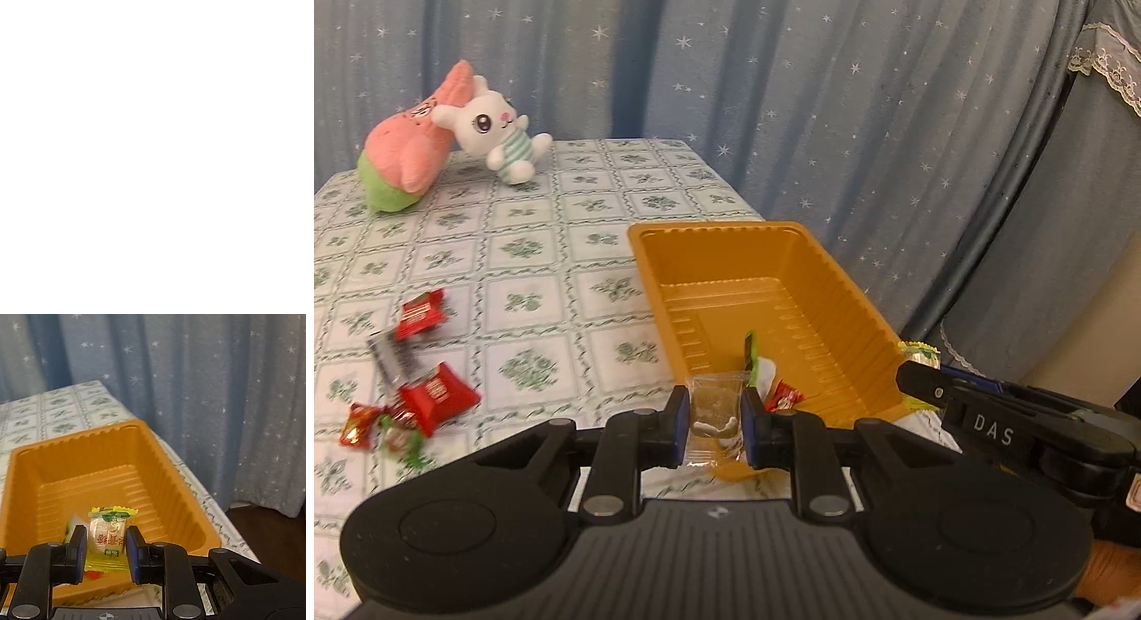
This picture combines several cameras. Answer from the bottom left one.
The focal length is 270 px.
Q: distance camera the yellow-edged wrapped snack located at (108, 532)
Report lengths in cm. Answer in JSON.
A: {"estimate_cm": 13.4}
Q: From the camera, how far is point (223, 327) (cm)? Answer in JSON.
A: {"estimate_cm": 75.1}
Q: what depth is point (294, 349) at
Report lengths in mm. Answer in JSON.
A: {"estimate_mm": 878}
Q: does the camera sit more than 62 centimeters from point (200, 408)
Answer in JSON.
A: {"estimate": true}
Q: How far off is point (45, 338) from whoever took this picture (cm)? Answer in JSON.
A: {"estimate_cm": 74.6}
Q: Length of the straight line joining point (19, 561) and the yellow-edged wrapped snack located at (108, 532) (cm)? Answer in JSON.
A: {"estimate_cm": 5.7}
